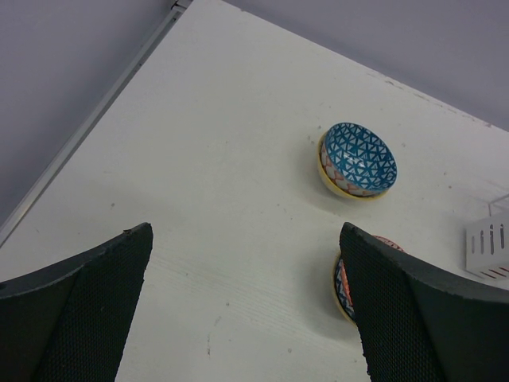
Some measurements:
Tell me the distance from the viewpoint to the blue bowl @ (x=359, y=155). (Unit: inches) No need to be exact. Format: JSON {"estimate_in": 19}
